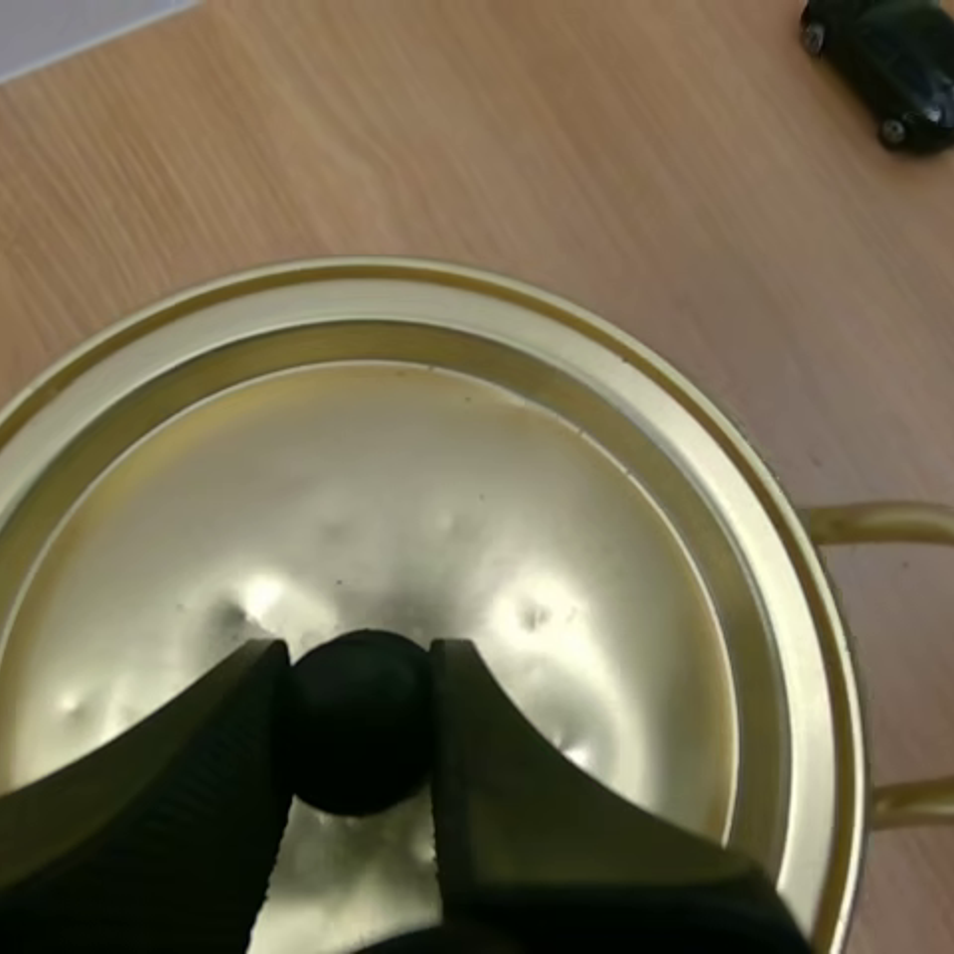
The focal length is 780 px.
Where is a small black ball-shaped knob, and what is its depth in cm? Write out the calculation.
Location: (360, 730)
Endpoints: (355, 633), (355, 815)
Size in the image = 815 - 633 = 182 px
Physical size ~ 2.7 cm
Depth = focal length * physical size / size in the image = 780 * 2.7 / 182 = 11.6 cm
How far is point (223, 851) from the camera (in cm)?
9.2
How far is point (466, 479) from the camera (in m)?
0.146
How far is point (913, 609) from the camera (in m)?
0.210
